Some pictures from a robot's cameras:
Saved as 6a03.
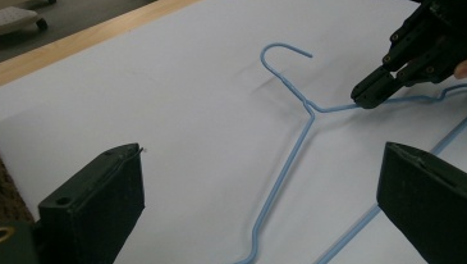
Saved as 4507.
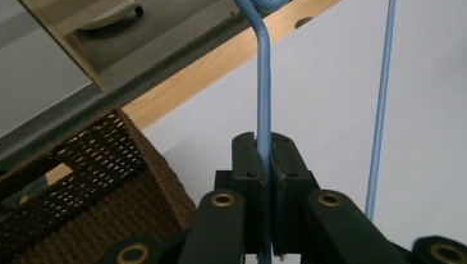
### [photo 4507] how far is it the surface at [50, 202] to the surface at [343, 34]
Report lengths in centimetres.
approx 50.2 centimeters

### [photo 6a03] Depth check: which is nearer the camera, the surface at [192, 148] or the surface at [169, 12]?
The surface at [192, 148].

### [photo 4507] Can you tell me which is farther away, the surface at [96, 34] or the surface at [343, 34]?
The surface at [96, 34] lies farther out.

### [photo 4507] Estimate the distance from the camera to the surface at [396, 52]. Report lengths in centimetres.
42.6 centimeters.

